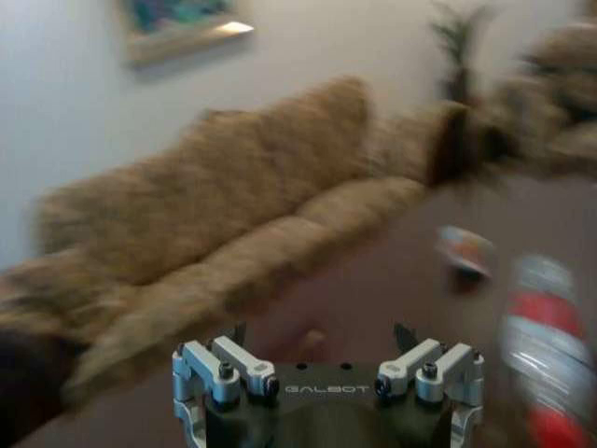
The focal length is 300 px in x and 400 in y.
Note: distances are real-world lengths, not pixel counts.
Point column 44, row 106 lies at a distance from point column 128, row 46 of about 0.43 meters.
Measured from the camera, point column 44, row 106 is 1.38 meters away.
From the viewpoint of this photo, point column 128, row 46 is 1.47 meters away.
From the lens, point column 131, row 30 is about 1.47 meters away.
